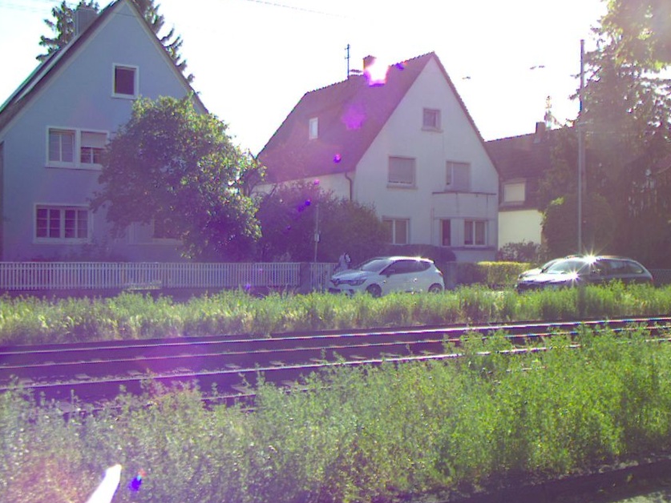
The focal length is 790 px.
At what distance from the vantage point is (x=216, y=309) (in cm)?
1407

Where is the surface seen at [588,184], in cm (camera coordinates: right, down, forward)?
(1153, -296, 3743)

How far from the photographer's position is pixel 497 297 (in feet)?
59.7

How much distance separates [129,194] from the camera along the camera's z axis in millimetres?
26480

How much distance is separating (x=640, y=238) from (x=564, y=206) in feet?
16.5

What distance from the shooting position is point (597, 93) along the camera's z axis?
41622 millimetres

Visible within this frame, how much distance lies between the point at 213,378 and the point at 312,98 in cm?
3836

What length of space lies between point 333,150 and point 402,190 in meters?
3.87

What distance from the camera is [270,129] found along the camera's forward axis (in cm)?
4763

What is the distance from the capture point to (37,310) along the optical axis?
495 inches

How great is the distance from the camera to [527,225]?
48.0 meters

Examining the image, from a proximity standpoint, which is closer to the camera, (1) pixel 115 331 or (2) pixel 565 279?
(1) pixel 115 331

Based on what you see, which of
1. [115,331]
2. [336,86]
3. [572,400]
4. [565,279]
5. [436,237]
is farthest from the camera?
[336,86]

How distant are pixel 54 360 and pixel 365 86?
110ft

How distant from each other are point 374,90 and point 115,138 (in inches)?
674

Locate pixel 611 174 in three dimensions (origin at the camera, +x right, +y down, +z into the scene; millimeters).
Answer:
(13282, -3610, 39502)

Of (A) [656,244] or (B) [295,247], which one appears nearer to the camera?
(B) [295,247]

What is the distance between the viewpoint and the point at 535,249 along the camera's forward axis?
143 feet

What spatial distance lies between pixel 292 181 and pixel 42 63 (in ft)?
41.9

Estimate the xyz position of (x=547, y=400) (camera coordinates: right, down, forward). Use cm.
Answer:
(155, 105, 596)

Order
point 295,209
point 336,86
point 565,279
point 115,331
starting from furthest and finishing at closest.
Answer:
point 336,86
point 295,209
point 565,279
point 115,331

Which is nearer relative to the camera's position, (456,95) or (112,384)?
(112,384)

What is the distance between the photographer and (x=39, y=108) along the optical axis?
28.7 metres
